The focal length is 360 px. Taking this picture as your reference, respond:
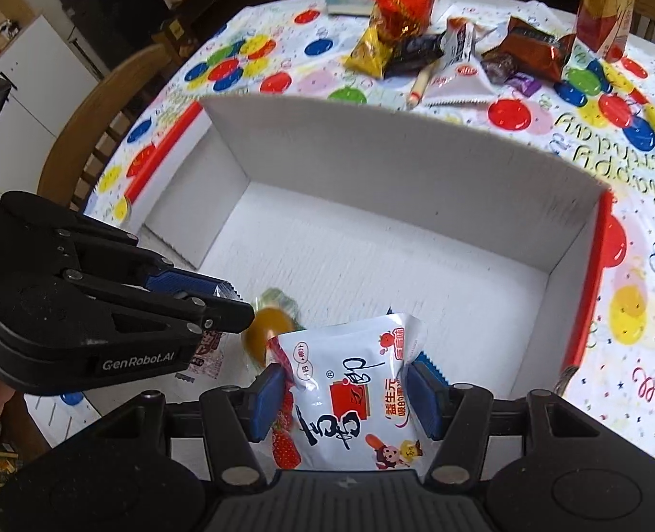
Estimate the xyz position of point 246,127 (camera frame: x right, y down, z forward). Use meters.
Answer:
(-0.062, -0.105, 0.254)

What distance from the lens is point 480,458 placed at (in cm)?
5.8

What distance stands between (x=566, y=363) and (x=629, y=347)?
5.63 inches

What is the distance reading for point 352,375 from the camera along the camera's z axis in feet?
0.415

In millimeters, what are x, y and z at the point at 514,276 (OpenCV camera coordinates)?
(134, 6, 232)

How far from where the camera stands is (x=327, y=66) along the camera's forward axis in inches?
15.07

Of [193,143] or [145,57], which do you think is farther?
[145,57]

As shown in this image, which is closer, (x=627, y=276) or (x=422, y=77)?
(x=627, y=276)

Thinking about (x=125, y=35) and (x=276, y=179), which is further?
(x=125, y=35)

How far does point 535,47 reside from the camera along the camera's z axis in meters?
0.271

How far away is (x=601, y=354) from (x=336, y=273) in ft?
0.682

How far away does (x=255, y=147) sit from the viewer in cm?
27.4

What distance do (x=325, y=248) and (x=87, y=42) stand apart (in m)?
2.517

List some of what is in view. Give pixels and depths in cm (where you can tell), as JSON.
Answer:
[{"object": "small orange snack packet", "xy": [205, 356]}, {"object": "round orange jelly", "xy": [268, 334]}, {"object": "orange drink bottle", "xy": [606, 8]}, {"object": "wooden chair", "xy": [95, 124], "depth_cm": 54.2}]

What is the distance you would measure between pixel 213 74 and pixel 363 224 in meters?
0.351

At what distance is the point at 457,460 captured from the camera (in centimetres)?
5.8

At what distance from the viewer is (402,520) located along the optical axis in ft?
0.142

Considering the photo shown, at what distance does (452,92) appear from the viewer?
0.996 feet
